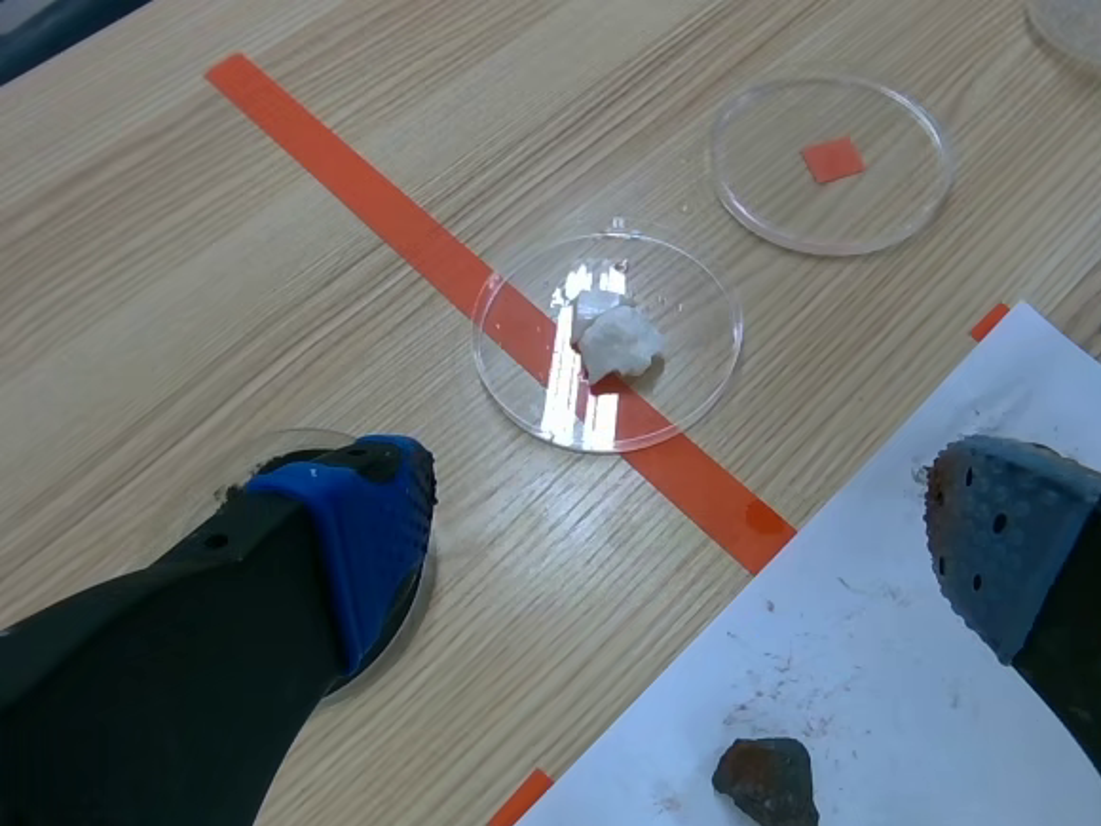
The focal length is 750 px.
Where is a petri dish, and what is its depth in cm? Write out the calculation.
Location: (858, 213)
Endpoints: (712, 165), (953, 165)
Size in the image = 953 - 712 = 241 px
Physical size ~ 9.2 cm
Distance = focal length * physical size / size in the image = 750 * 9.2 / 241 = 28.6 cm
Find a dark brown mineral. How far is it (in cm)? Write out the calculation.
Location: (765, 777)
Endpoints: (722, 792), (811, 792)
Size in the image = 811 - 722 = 89 px
Physical size ~ 2.2 cm
Distance = focal length * physical size / size in the image = 750 * 2.2 / 89 = 18.5 cm
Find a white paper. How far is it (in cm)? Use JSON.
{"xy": [959, 798], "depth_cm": 19.6}
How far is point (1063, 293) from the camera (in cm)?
26.0
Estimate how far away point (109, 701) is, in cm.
6.2
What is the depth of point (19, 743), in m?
0.05
